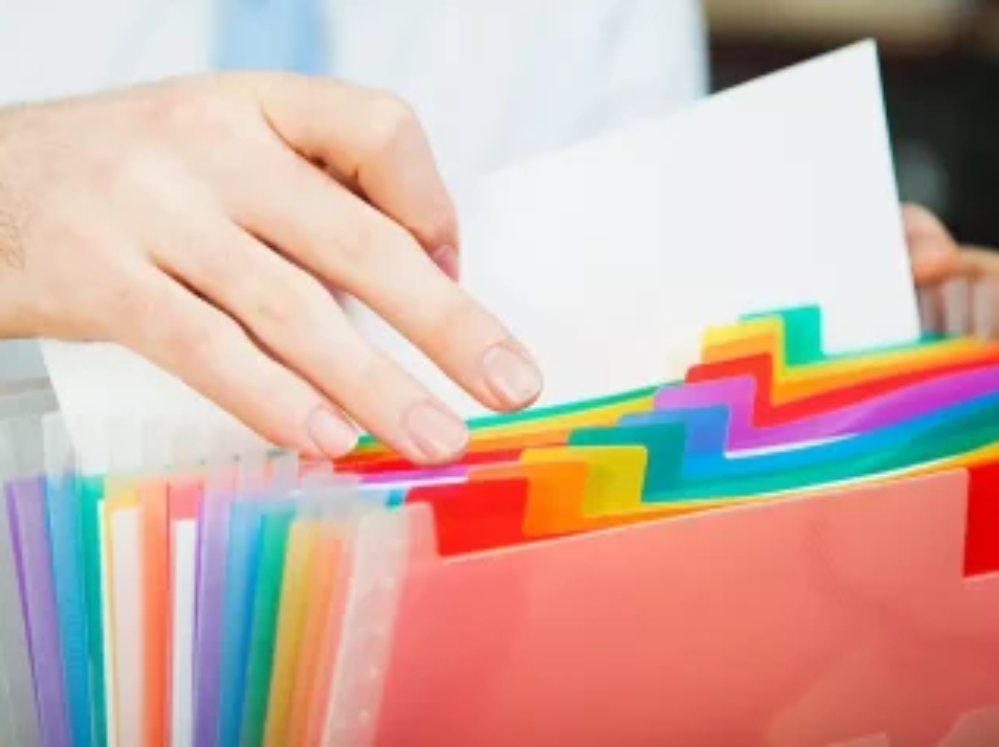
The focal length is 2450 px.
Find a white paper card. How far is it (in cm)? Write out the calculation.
Pixel: (648, 246)
Opposite edges: (64, 409), (893, 177)
Apparent span = sqrt((893 - 64)**2 + (409 - 177)**2) = 861 px
True span ~ 19.2 cm
Distance from the camera = focal length * true span / apparent span = 2450 * 19.2 / 861 = 54.6 cm
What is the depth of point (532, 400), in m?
0.506
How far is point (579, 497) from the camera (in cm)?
47.8
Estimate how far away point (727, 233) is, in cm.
54.9
